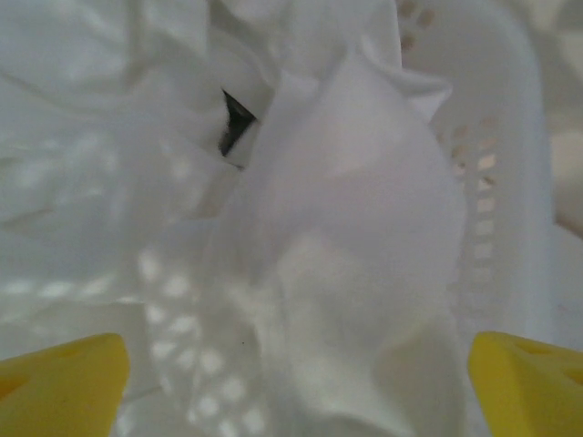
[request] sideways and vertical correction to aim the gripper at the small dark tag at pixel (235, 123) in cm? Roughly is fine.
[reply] left 3 and up 3
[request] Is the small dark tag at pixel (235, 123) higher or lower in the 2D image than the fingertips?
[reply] higher
